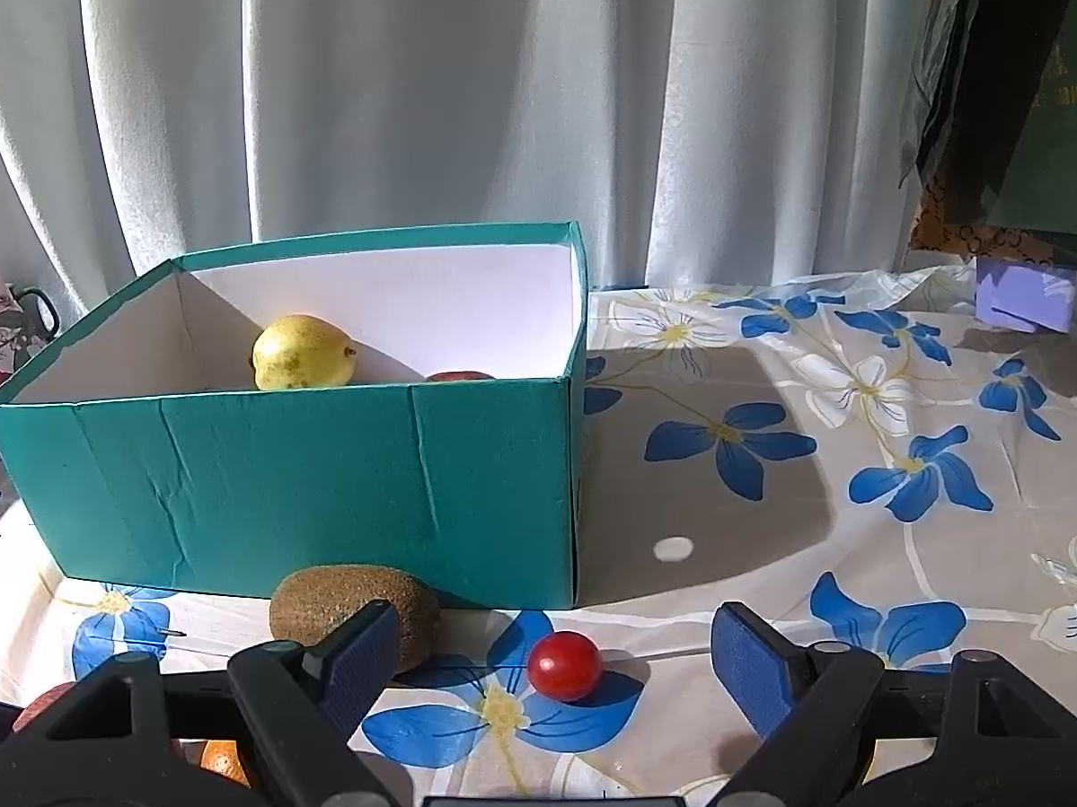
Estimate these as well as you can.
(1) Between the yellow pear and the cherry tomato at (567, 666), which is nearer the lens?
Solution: The cherry tomato
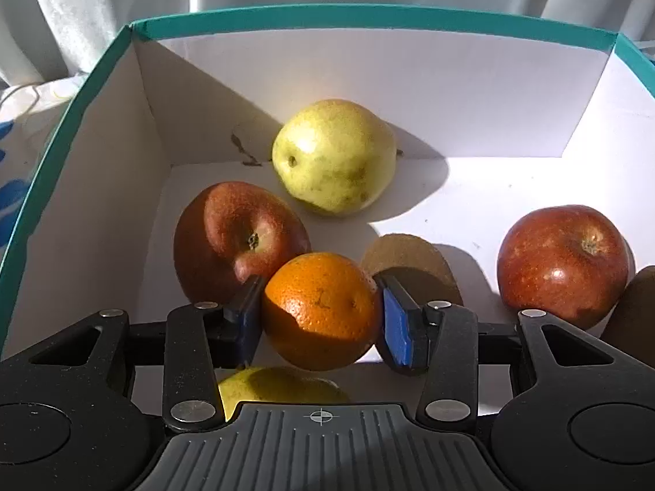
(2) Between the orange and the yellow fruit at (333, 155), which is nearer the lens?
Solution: The orange
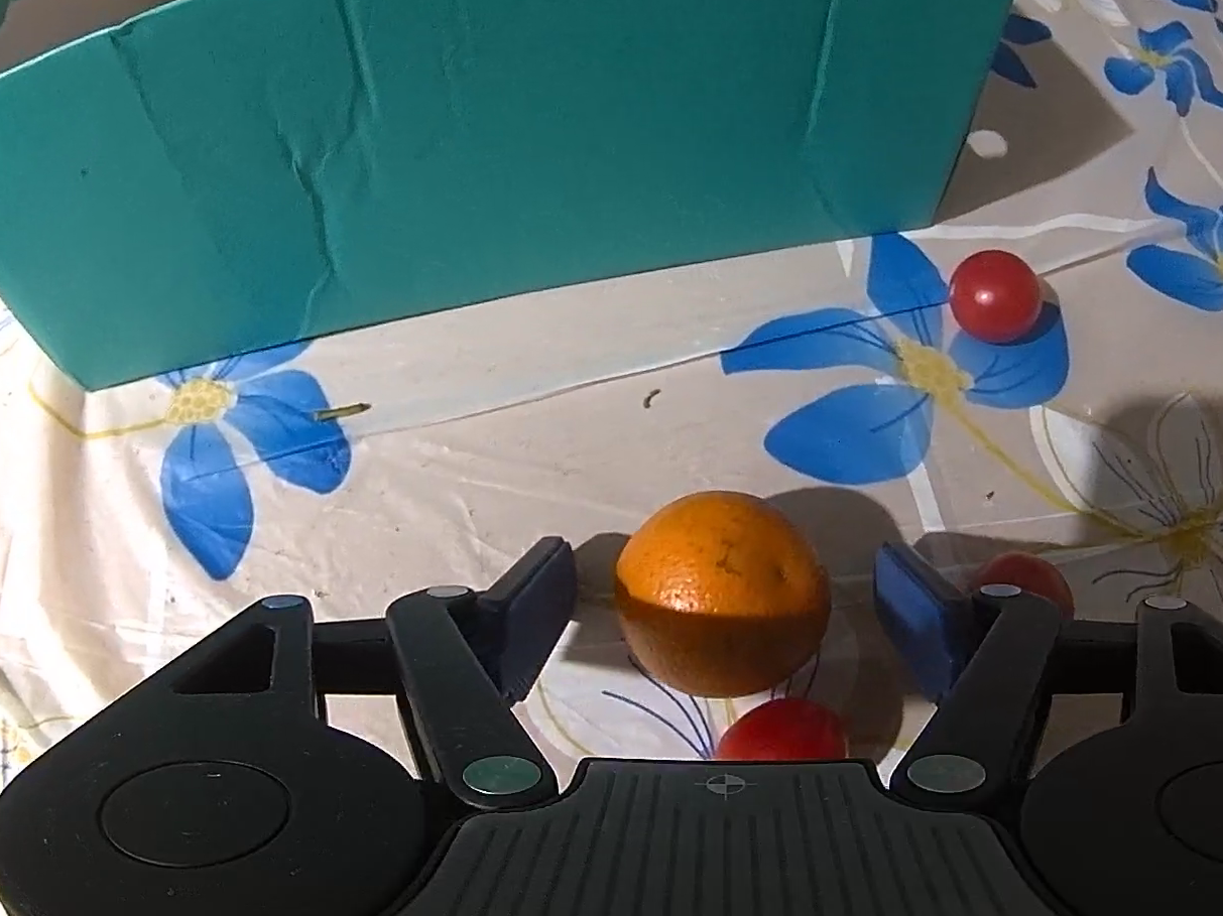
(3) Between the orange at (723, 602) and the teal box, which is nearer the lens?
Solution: The orange
